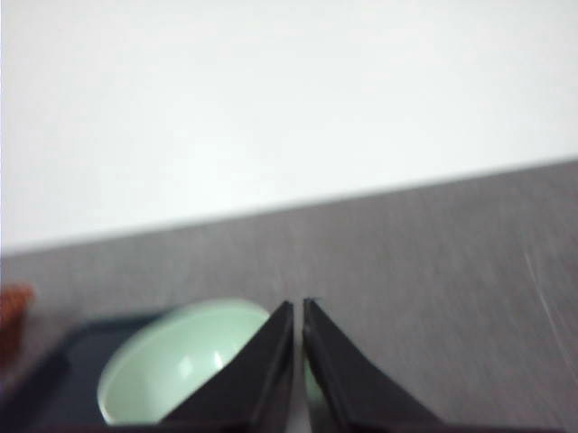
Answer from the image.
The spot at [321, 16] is 11.6 in above the table.
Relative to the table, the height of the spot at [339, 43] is 9.9 in.
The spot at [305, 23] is 11.4 in above the table.
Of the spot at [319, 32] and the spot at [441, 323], the spot at [319, 32] is higher.
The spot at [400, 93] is 6.3 in above the table.
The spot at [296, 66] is 9.2 in above the table.
